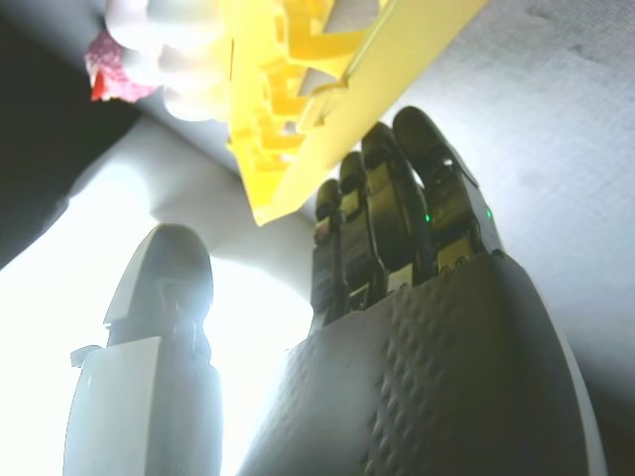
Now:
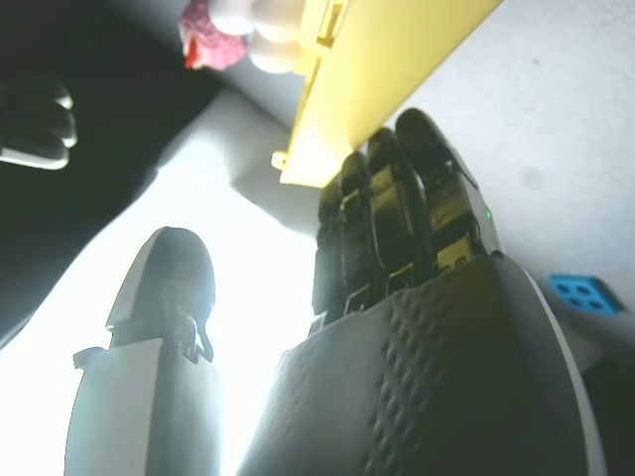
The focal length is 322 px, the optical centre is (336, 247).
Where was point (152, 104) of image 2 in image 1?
[64, 132]
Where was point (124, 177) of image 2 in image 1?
[32, 209]
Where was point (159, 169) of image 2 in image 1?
[71, 198]
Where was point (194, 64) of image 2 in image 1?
[103, 96]
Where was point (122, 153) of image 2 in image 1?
[30, 184]
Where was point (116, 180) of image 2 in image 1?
[23, 214]
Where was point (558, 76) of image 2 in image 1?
hidden
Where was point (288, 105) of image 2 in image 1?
[210, 137]
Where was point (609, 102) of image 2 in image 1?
[459, 146]
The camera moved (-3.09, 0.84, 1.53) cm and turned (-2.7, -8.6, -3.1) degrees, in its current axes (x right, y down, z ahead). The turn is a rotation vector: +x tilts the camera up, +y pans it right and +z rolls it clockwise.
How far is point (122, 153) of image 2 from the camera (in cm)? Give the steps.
Same point in image 1: (30, 184)
Lens distortion: too large to triangulate
Estimated depth: about 45.4 cm
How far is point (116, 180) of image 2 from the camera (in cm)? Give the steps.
Same point in image 1: (23, 214)
Lens distortion: too large to triangulate
Estimated depth: about 43.4 cm
